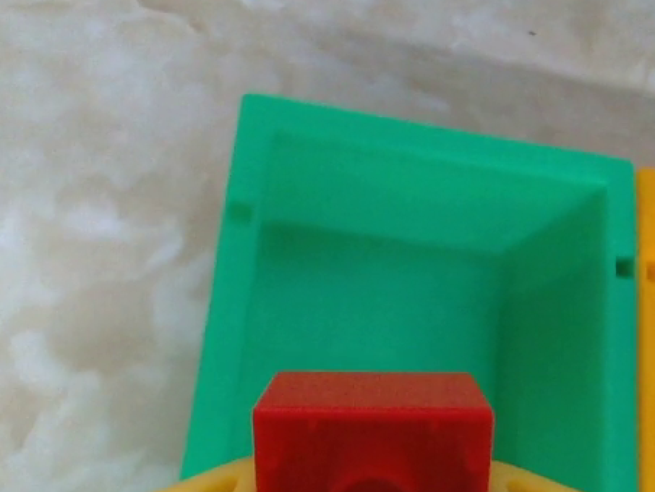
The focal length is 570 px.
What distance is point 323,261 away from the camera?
0.227 meters

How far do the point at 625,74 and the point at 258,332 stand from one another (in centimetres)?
21.8

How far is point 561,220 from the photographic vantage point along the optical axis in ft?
0.605

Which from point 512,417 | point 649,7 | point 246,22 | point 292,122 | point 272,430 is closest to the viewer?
point 272,430

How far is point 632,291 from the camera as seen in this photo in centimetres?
15.7

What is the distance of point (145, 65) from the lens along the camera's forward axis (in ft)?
0.799

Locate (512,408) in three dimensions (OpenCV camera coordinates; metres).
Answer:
(0.067, 0.059, 0.199)

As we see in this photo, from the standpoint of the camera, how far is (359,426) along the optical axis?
0.225ft

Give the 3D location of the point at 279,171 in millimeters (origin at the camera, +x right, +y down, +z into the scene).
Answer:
(-14, -23, 180)

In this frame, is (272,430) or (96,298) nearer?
(272,430)

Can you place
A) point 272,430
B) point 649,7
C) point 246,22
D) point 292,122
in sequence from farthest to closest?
point 649,7 → point 246,22 → point 292,122 → point 272,430

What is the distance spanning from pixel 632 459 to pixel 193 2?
24.0 centimetres

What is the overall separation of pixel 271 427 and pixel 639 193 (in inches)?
5.79

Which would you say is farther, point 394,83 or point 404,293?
point 394,83

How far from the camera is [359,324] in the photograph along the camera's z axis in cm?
22.3

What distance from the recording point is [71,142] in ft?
0.758

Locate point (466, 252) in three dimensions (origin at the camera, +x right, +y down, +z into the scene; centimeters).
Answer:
(5.8, 0.3, 23.3)

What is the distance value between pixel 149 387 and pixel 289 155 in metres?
0.104

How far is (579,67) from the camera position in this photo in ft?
0.896

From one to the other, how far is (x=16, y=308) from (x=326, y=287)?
11.3 cm

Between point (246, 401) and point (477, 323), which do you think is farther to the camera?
point (477, 323)

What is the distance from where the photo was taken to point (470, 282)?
232 mm

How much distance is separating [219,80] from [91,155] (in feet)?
0.196
